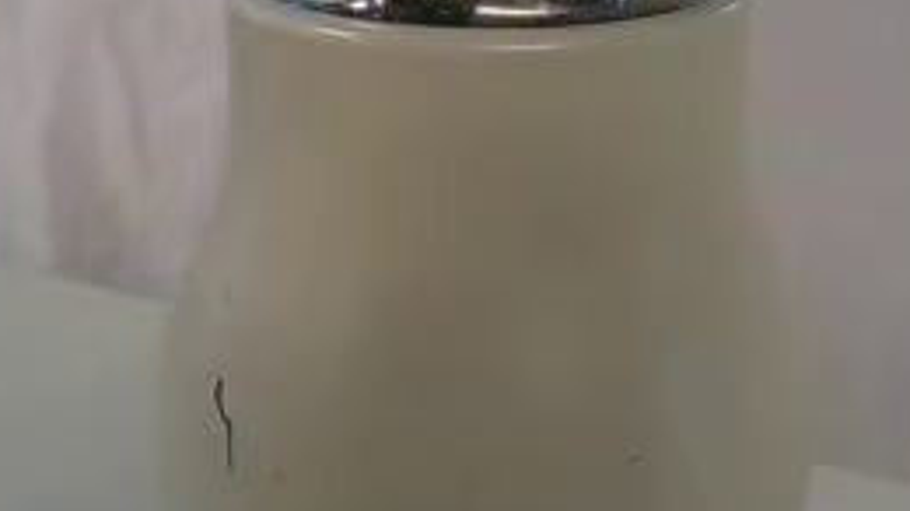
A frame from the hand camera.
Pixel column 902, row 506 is 0.00 m above the table.
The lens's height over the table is 0.24 m.
